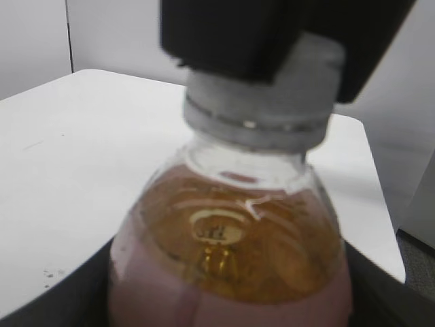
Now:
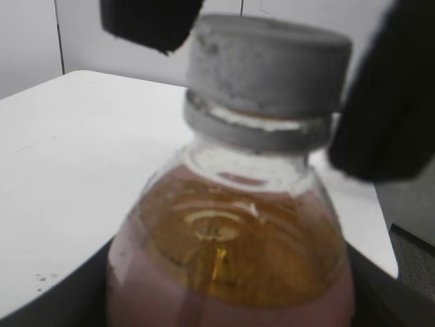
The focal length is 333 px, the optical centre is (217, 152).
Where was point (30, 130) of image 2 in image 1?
[39, 127]
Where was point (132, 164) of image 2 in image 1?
[139, 162]
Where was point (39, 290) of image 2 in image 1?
[46, 286]
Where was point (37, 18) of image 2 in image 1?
[47, 16]
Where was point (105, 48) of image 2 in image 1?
[114, 46]
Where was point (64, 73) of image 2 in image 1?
[73, 71]
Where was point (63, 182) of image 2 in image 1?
[71, 178]
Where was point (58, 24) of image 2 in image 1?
[68, 23]
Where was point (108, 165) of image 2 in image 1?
[115, 163]
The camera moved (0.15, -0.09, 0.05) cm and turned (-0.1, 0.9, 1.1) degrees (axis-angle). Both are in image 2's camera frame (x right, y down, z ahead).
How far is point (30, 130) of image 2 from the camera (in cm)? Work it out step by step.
In image 1: (39, 127)
Lens distortion: small
Without the rotation = (39, 127) rotated by (0.1, -0.9, -1.1) degrees = (32, 130)
Shift in x = 32 - 30 = 2 px, too small to triangulate
Depth ≈ 44.7 cm
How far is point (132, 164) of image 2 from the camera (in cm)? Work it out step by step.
In image 1: (139, 162)
Lens distortion: small
Without the rotation = (139, 162) rotated by (0.1, -0.9, -1.1) degrees = (134, 163)
Shift in x = 134 - 132 = 2 px, too small to triangulate
Depth ≈ 39.7 cm
